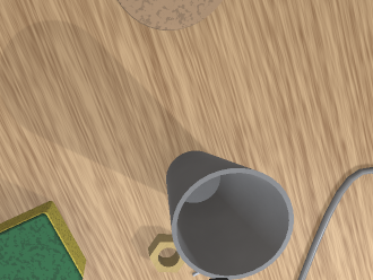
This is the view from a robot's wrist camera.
Input: How far apart, point to point, are the sponge at [16, 262] and the cup at [226, 216] (millimetres)? Format: JSON
Output: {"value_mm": 186}
Input: Estimate how far from the lens the nut at [164, 262] is. Answer in millimetres. Format: JSON
Output: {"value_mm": 302}
Input: I'd like the distance from the camera to the spot at pixel [171, 257]. Answer in millimetres. Format: JSON
Output: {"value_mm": 310}
